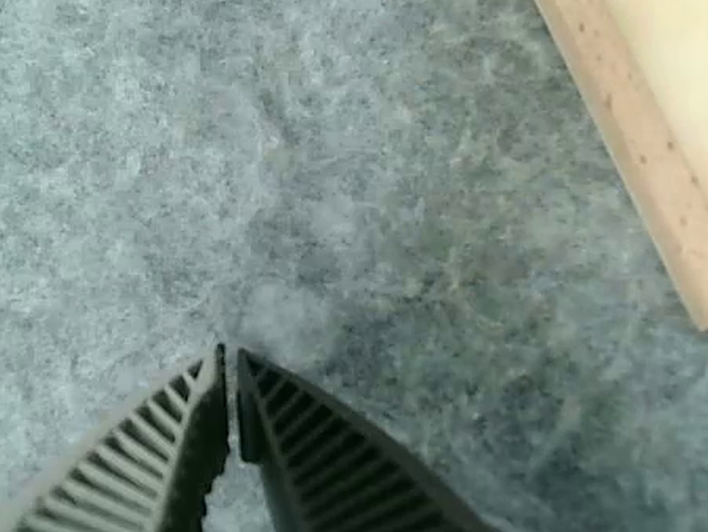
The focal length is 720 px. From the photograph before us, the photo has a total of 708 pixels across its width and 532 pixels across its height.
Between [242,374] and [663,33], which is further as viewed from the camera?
[663,33]

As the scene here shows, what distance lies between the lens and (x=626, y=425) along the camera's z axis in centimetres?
13.4

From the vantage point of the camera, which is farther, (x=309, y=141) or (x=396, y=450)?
(x=309, y=141)

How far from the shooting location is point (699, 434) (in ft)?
0.439

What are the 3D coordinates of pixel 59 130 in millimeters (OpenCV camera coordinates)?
(-62, -28, 145)

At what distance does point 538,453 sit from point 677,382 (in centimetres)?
2.8

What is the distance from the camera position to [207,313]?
13.8 cm

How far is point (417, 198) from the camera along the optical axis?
14.2cm

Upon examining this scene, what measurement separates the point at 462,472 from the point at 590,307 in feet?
0.127

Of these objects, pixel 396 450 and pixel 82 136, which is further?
pixel 82 136

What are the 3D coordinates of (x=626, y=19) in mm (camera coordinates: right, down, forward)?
(52, -47, 144)

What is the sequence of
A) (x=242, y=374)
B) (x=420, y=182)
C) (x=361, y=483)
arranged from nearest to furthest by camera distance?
1. (x=361, y=483)
2. (x=242, y=374)
3. (x=420, y=182)

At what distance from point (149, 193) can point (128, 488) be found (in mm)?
69

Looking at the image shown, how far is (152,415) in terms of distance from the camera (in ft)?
0.355

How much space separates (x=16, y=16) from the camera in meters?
0.150

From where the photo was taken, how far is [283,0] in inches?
5.87

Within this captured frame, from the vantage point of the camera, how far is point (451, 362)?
0.448 ft

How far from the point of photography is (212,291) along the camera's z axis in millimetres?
139

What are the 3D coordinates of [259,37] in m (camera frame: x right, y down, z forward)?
(-0.020, -0.048, 0.148)

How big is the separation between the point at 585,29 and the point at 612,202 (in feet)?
0.110

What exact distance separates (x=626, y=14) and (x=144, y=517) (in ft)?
0.409

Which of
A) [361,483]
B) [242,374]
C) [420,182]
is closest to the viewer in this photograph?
[361,483]

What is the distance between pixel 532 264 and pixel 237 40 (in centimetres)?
7.5
